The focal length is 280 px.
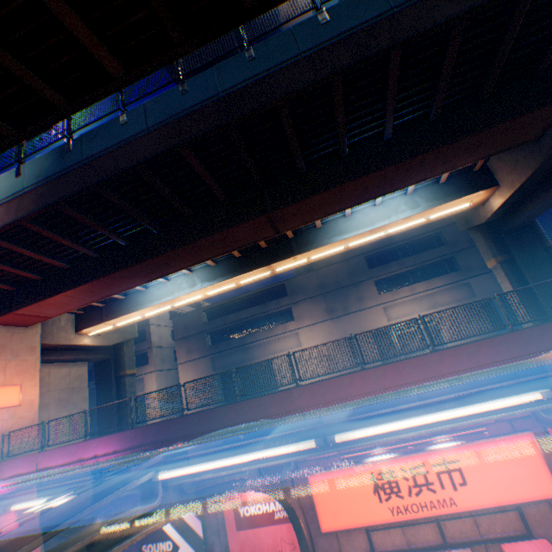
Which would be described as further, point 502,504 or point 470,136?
point 470,136

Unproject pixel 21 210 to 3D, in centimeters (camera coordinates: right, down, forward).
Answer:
(-955, -245, 1038)

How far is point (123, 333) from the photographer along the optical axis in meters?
23.6

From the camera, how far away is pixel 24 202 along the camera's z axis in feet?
34.3

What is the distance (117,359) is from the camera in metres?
23.5

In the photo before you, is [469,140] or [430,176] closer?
[469,140]

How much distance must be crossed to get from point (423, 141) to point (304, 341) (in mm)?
23945

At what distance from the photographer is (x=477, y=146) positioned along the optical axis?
35.0 ft

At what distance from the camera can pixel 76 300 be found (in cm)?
1457

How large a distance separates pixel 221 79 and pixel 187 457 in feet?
34.6

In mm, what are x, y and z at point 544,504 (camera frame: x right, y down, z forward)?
(7392, 6277, 7594)

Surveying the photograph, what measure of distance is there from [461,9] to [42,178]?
14.6 meters

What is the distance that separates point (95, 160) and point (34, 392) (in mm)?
14076

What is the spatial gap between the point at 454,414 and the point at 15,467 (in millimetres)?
18268

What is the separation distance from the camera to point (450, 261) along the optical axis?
2952 cm

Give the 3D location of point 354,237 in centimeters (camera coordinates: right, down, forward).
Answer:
(455, -224, 1609)

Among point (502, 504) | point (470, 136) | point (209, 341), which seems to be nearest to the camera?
point (502, 504)

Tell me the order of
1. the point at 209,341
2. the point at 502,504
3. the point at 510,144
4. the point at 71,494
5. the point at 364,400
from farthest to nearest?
the point at 209,341
the point at 510,144
the point at 502,504
the point at 364,400
the point at 71,494

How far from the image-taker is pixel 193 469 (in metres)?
3.41

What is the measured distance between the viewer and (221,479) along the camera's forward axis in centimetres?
480

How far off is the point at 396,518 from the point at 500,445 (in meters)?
3.71

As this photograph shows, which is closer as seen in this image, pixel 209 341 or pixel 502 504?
pixel 502 504

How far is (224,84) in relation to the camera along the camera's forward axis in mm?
9109
